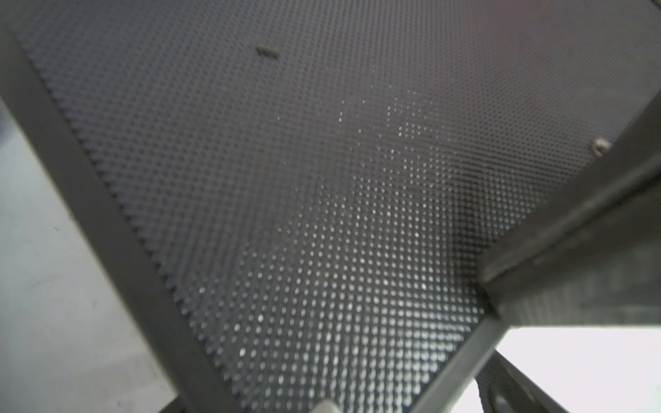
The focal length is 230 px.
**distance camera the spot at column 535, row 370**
approx. 118 millimetres

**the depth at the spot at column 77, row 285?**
approx. 90 millimetres

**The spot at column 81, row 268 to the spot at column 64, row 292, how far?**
approx. 9 millimetres

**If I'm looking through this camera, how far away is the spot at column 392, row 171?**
approx. 79 millimetres

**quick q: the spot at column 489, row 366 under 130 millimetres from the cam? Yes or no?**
yes

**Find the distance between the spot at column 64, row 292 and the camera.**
approx. 89 millimetres

